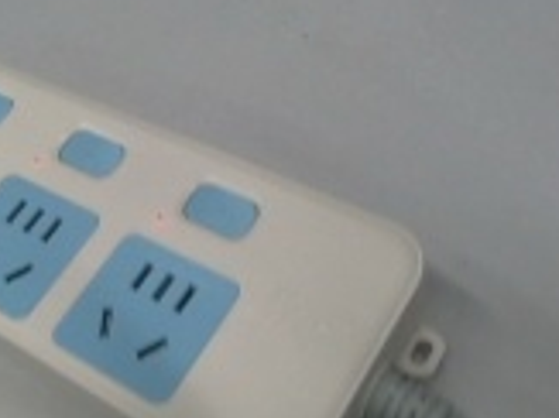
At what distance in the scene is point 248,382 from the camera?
160 millimetres

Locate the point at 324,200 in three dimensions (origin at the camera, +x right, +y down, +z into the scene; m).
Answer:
(0.010, -0.002, 0.186)

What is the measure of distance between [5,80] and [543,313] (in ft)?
0.534

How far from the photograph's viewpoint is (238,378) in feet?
0.527

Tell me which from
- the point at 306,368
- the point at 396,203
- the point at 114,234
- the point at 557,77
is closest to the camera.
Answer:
the point at 306,368

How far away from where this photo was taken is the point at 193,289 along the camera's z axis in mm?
174

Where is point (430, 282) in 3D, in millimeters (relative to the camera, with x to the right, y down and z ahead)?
(38, 20, 203)

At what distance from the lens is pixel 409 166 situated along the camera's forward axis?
22.4 cm

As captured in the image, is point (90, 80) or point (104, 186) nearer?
point (104, 186)

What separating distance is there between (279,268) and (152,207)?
0.037 meters

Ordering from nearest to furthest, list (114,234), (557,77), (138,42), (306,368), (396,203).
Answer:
1. (306,368)
2. (114,234)
3. (396,203)
4. (557,77)
5. (138,42)

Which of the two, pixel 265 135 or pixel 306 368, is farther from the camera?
pixel 265 135

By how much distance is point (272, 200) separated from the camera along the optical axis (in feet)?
0.612

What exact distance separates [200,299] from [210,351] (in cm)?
1.3

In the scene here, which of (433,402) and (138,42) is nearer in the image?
(433,402)

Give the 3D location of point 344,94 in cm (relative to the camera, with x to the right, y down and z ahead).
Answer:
(1.9, -3.5, 24.2)

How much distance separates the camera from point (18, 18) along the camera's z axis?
27.9 cm

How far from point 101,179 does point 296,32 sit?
0.098 m

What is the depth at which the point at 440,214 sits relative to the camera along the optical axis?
21.4 centimetres

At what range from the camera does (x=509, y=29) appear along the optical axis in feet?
0.820

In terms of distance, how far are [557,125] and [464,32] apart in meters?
0.045

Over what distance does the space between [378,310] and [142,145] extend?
0.254 feet

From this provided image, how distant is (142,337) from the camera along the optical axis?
0.168m
